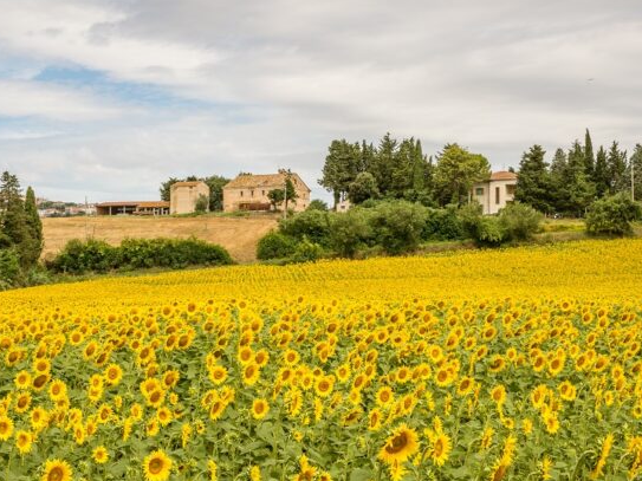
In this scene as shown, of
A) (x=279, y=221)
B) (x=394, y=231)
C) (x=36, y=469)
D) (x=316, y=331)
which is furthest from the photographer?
(x=279, y=221)

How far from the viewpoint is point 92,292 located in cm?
2735

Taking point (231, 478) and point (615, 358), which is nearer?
point (231, 478)

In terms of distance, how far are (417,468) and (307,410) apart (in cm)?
121

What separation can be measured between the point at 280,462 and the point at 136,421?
97 cm

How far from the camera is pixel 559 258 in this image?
4454 cm

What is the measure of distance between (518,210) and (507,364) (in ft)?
165

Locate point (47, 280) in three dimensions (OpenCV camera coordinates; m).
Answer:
(-21.40, 3.15, 52.90)

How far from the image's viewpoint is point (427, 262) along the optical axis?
4397 cm

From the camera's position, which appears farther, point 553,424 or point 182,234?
point 182,234

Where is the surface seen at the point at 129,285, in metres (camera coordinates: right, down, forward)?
(-9.28, 2.18, 33.03)

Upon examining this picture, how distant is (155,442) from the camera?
4686mm

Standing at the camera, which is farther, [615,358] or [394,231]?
[394,231]

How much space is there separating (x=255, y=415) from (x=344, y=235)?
49.7m

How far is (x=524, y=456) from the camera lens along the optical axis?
456cm

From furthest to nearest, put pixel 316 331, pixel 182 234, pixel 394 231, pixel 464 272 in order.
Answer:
pixel 182 234
pixel 394 231
pixel 464 272
pixel 316 331

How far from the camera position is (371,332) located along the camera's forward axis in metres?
7.69

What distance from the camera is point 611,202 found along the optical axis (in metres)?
58.0

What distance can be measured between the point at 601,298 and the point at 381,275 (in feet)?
69.9

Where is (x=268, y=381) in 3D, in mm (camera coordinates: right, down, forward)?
(-453, 1214, 5971)

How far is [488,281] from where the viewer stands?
33.6m

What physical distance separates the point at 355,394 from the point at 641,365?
9.89ft

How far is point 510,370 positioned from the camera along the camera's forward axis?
25.2 ft
